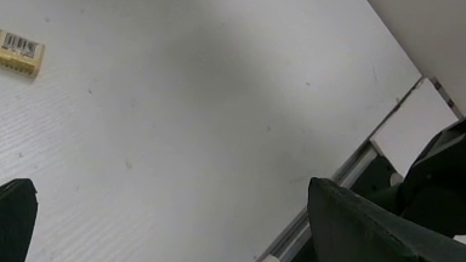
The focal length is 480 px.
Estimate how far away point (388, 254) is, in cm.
8.9
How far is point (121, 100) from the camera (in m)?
0.356
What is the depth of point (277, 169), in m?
0.413
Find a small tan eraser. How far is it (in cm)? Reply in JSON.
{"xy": [17, 53], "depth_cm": 31.2}
